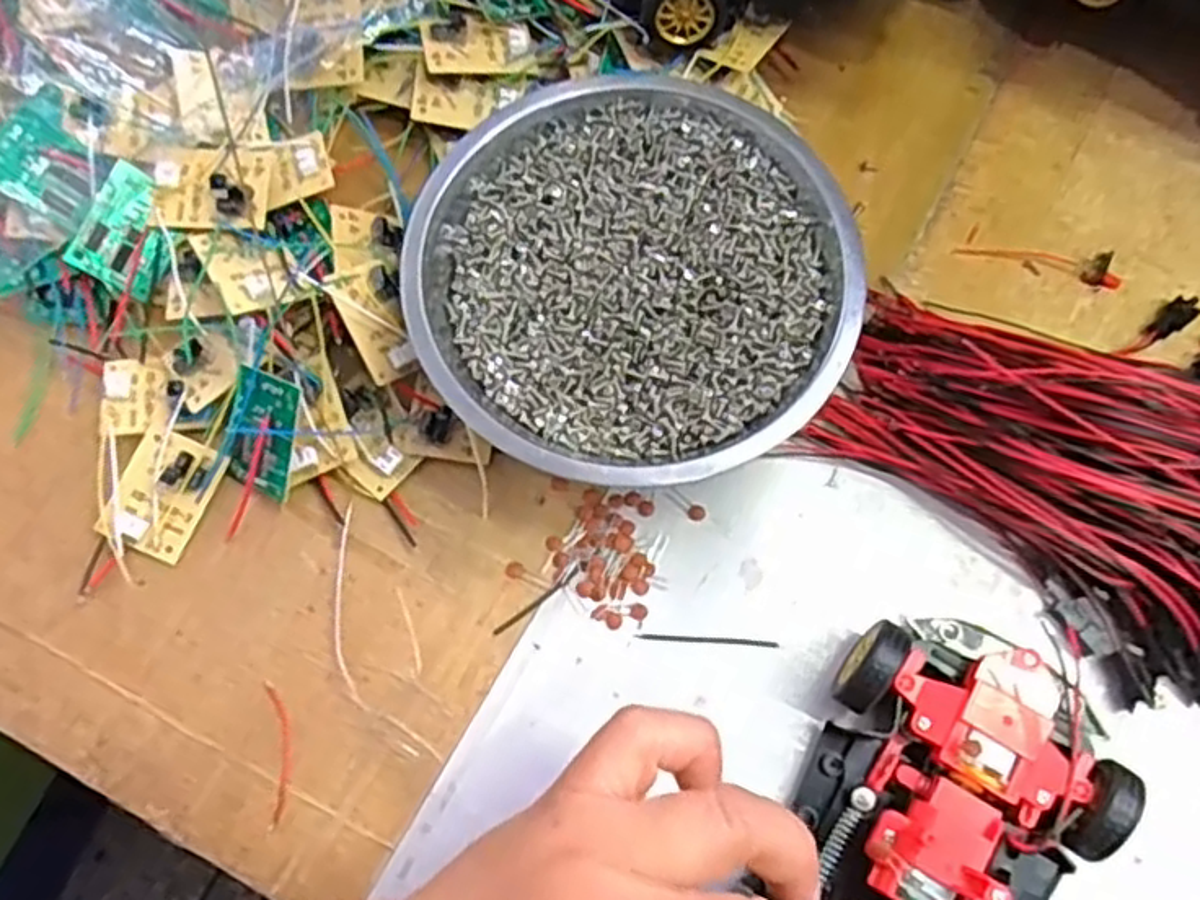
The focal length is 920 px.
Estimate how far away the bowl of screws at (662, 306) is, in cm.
31.9
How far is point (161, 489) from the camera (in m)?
0.31
